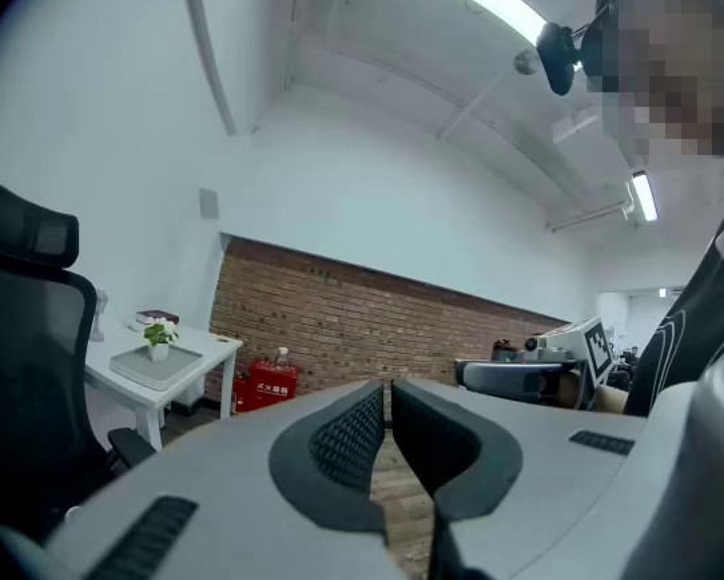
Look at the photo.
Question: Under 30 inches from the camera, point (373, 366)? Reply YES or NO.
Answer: NO

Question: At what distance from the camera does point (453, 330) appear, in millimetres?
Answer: 1898

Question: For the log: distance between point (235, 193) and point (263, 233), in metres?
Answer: 0.407

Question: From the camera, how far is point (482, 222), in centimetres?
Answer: 191.1

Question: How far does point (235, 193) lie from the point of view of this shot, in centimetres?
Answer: 133.8

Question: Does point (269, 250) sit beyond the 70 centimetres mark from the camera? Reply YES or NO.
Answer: YES

